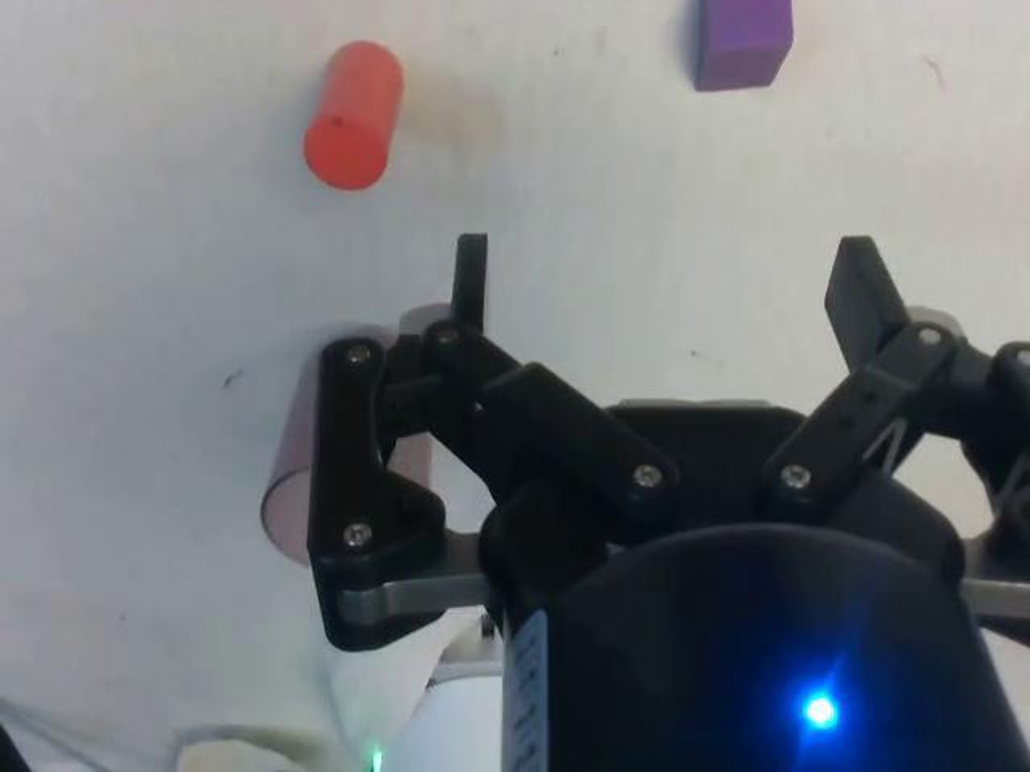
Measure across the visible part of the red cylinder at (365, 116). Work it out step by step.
True size ≈ 2.8 cm
Endpoints: (319, 107), (394, 123)
Size in the image = √((394 - 319)² + (123 - 107)²) = 77 px
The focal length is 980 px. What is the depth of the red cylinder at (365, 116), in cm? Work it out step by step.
Distance from the camera = focal length · true size / size in the image = 980 · 2.8 / 77 = 35.6 cm
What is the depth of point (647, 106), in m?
0.401
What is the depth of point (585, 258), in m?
0.447
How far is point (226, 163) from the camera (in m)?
0.416
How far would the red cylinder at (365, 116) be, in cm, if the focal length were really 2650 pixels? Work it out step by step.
Distance from the camera = focal length · true size / size in the image = 2650 · 2.8 / 77 = 96.4 cm
